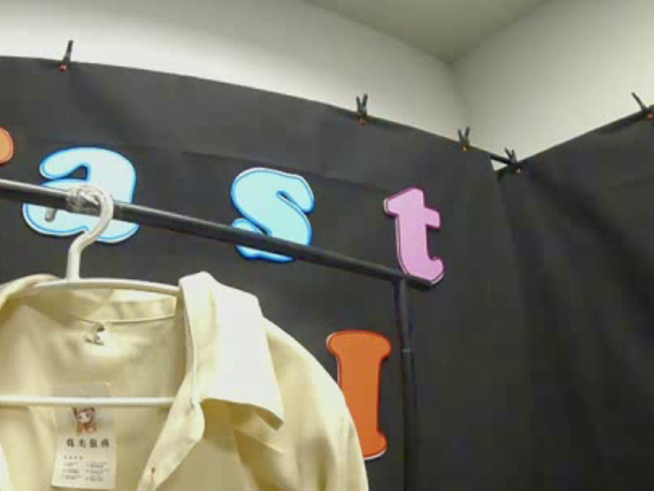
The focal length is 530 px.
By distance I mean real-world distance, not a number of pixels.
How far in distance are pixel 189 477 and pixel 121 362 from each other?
0.460 ft

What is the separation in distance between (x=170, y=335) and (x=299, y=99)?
1150 millimetres

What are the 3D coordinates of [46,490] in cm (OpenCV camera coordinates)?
(-21.6, 21.5, 31.8)

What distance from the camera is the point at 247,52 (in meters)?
2.147

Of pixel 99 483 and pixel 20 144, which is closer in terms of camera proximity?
pixel 99 483

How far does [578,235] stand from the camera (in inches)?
56.57

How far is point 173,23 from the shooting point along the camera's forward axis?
198.1cm

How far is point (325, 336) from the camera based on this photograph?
117.2 cm

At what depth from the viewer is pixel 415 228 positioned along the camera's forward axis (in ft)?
4.602

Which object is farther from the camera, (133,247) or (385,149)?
(385,149)

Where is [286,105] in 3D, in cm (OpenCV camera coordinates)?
(-9.4, -43.4, 136.7)

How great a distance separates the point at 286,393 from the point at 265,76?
6.828 feet

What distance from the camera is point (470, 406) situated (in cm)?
127.4

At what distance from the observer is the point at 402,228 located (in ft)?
4.519

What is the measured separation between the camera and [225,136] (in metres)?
1.224

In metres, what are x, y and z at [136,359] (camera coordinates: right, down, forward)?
(-0.151, 0.102, 0.382)

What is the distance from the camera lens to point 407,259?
1349mm

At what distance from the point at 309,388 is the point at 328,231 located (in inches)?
37.08

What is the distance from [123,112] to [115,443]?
0.994 meters

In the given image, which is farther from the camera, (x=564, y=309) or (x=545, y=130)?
(x=545, y=130)

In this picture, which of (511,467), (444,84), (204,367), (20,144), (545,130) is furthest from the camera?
(444,84)

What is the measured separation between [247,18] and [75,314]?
2218mm

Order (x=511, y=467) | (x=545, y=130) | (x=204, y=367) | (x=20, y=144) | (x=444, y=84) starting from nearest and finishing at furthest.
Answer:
(x=204, y=367) < (x=20, y=144) < (x=511, y=467) < (x=545, y=130) < (x=444, y=84)
